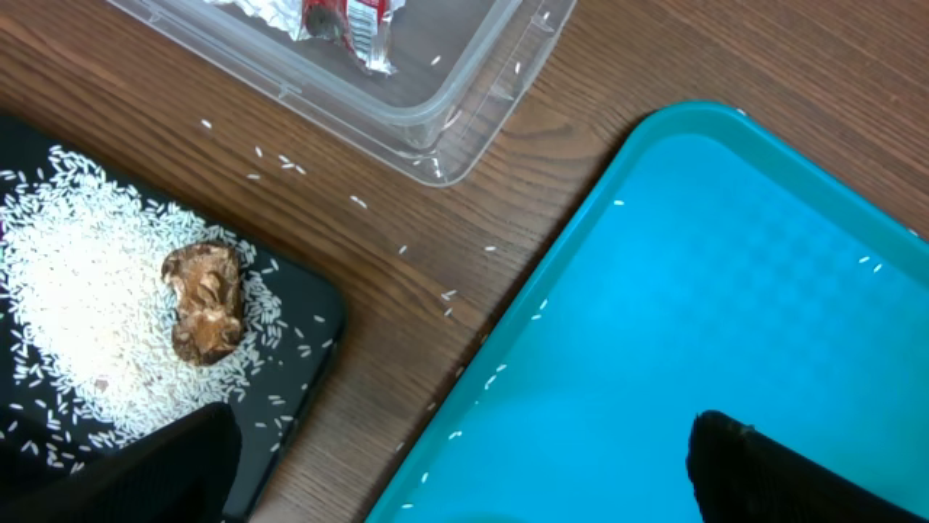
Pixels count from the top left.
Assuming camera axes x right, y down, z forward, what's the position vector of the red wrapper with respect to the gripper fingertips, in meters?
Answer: [-0.056, -0.151, 0.134]
